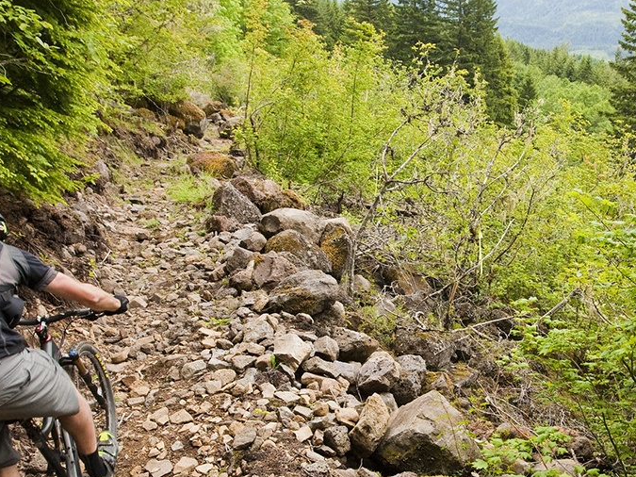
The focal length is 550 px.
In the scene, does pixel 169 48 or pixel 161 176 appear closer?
pixel 161 176

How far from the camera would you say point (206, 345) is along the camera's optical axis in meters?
6.32

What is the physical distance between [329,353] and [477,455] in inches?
83.8

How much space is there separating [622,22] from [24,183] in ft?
122

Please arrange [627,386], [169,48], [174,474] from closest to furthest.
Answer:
[627,386], [174,474], [169,48]

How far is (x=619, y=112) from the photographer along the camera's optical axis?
33664 millimetres

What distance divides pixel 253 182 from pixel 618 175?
43.7 feet

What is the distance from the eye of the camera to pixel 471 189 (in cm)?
948

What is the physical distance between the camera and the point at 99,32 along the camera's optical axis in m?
6.95

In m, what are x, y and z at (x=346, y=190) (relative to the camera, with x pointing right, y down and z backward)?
(0.78, -1.06, -13.36)

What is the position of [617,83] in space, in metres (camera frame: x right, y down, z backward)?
(19.95, -10.16, -35.48)

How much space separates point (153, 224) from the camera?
1005 cm

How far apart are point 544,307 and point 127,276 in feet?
22.6

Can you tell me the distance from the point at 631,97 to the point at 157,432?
36.4 m

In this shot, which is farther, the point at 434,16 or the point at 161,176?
the point at 434,16

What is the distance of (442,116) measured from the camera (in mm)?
11044

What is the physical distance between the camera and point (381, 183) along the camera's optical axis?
31.3 feet

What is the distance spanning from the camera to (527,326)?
4.12 metres

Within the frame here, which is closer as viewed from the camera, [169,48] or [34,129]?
[34,129]

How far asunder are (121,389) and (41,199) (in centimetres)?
240

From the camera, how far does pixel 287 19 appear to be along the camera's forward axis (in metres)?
38.2

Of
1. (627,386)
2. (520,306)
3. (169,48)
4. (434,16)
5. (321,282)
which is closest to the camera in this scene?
(627,386)

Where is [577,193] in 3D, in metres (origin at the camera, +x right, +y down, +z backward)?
(1.81, -0.31, -3.68)
